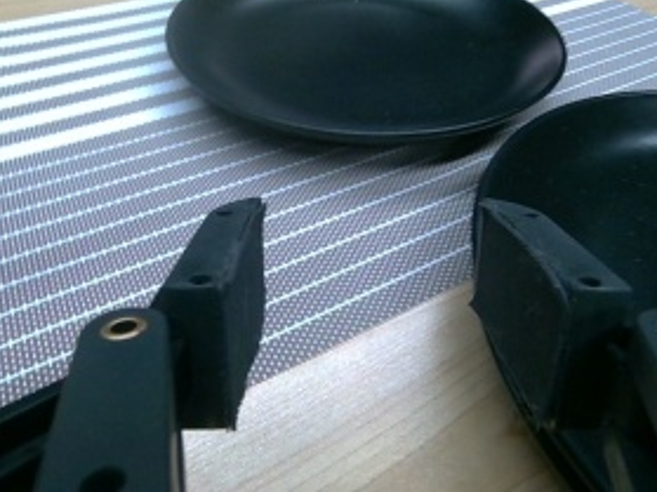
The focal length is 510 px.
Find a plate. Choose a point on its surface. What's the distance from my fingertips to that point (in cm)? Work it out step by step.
Where the fingertips would meet: pixel (368, 245), depth ≈ 11.4 cm
Plate: pixel (344, 48), depth ≈ 29.7 cm
Forward = object depth - fingertip depth = 29.7 - 11.4 = 18.3 cm
Right of the fingertips ≈ 0.2 cm
Down from the fingertips ≈ -10.2 cm
Total distance = √(forward² + right² + down²) = √(18.3² + 0.2² + (-10.2)²) = 21.0 cm
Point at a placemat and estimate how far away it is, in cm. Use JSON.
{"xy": [93, 158], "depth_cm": 23.1}
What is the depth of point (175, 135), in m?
0.245
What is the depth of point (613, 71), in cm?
30.4
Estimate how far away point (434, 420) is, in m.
0.151
